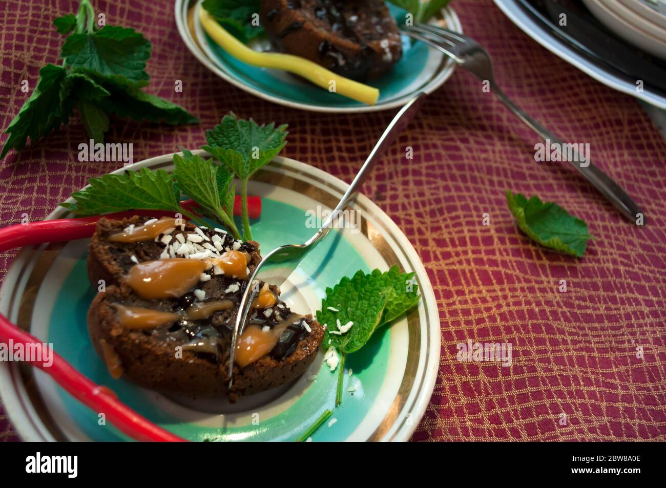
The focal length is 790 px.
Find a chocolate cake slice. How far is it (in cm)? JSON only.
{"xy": [190, 312], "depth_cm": 29.7}
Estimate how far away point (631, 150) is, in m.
0.439
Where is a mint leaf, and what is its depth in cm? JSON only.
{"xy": [244, 150], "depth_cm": 35.6}
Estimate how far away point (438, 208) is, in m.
0.396
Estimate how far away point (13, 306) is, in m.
0.294
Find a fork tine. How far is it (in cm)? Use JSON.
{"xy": [432, 44], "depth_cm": 43.5}
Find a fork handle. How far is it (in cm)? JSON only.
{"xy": [372, 162], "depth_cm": 37.1}
